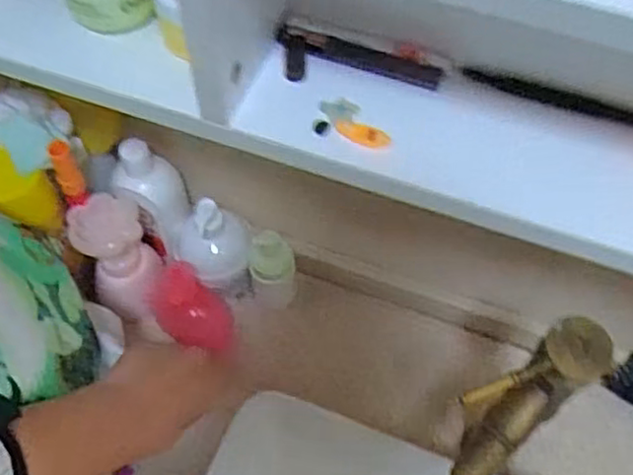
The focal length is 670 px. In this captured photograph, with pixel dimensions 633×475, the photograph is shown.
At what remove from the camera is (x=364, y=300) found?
0.768m

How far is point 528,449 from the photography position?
0.706 m

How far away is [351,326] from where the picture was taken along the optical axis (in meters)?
0.773

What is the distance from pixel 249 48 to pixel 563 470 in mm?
537

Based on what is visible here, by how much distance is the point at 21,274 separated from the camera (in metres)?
0.506

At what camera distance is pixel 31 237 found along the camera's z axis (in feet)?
1.838

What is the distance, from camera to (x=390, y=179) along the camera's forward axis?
1.358ft

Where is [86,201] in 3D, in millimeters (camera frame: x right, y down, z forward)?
(-230, -36, 668)

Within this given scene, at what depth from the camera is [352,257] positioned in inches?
30.17

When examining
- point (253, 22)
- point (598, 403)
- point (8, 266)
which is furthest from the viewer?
point (598, 403)

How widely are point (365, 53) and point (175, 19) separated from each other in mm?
128

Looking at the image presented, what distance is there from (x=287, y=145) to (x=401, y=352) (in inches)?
15.88

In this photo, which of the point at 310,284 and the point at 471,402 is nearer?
the point at 471,402

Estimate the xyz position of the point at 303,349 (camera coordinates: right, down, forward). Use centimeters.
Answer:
(-1.5, 13.0, 77.6)

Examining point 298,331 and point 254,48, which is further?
point 298,331

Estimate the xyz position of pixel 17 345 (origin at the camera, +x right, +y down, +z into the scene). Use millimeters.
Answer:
(-197, 71, 440)

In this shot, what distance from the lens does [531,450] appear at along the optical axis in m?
0.706

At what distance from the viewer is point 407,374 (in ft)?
2.480

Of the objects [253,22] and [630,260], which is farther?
[253,22]

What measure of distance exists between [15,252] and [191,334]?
0.854 feet

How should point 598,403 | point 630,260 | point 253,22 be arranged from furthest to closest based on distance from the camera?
point 598,403 > point 253,22 > point 630,260

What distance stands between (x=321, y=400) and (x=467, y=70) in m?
0.452

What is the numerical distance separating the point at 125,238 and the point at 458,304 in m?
0.364
